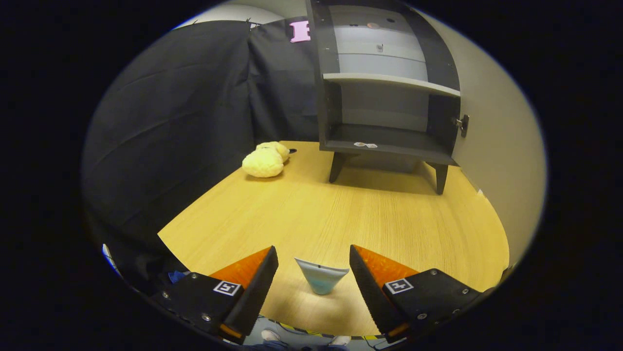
| the point at (220, 235) depth value (centimetres) | 27.0 |
| front-most of the point at (192, 182), the point at (287, 238) | point at (287, 238) |
| the point at (378, 166)-the point at (300, 140) closer to camera | point at (378, 166) |
| depth to the point at (262, 194) (centimetres) | 38.6 |
